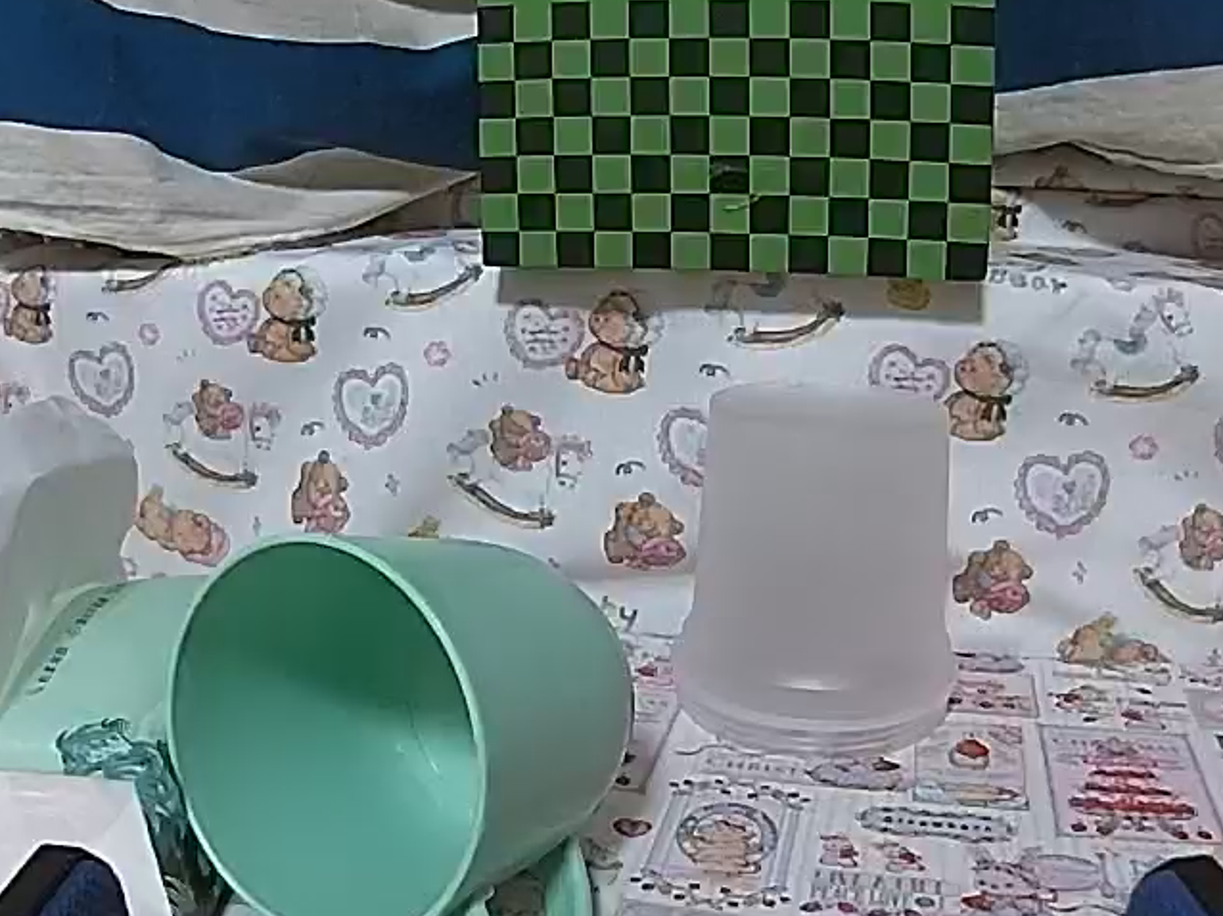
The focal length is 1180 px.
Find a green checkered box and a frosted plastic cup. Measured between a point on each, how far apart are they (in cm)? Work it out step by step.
Green checkered box: at (723, 81), depth ≈ 36.9 cm
Frosted plastic cup: at (819, 642), depth ≈ 36.7 cm
Offset in the image plane ≈ 18.5 cm
Depth offset = 36.9 - 36.7 = 0.2 cm
Total distance = √(offset in the image plane² + depth offset²) = √(18.5² + 0.2²) = 18.5 cm
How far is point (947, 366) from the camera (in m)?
0.41
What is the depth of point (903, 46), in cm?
35.4
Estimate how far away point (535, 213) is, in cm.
39.7
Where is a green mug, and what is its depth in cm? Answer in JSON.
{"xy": [405, 721], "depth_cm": 30.6}
